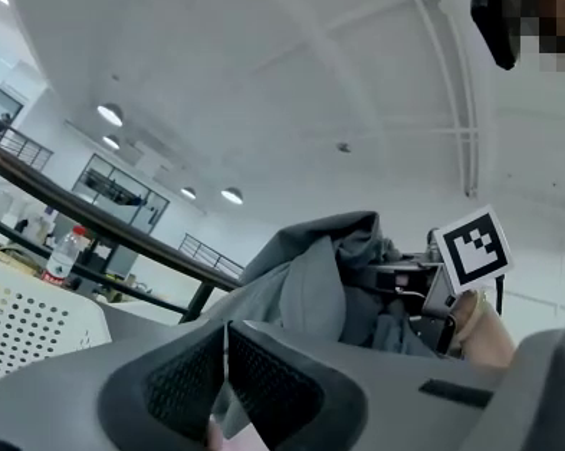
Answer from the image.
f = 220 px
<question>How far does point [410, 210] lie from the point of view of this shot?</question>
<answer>The scene depth at point [410, 210] is 12.4 ft.</answer>
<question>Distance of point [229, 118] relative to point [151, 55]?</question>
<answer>A string stretched from point [151, 55] to point [229, 118] would measure 6.1 ft.</answer>
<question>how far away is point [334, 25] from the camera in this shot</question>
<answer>The camera is separated from point [334, 25] by 6.3 ft.</answer>
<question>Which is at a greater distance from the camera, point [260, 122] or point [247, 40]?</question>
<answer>Ranking point [260, 122] and point [247, 40] by depth, the farther comes out as point [260, 122].</answer>
